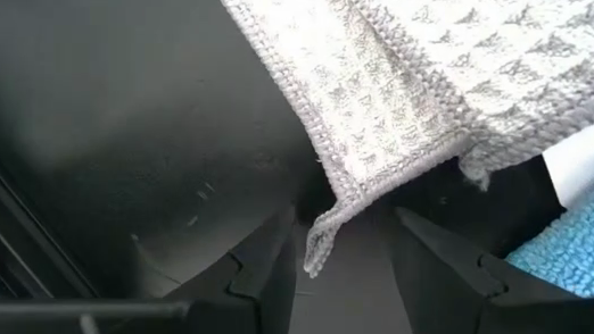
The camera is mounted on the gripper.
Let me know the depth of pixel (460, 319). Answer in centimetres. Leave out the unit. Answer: 6.5
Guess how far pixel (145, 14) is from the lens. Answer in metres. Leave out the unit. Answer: 0.108
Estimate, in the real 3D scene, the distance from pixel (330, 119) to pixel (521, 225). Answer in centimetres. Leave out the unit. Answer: 6.1
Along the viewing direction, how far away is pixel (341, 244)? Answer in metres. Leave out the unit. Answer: 0.109
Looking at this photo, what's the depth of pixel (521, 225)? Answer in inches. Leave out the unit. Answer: 3.9
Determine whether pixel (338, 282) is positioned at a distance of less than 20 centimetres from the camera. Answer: Yes.
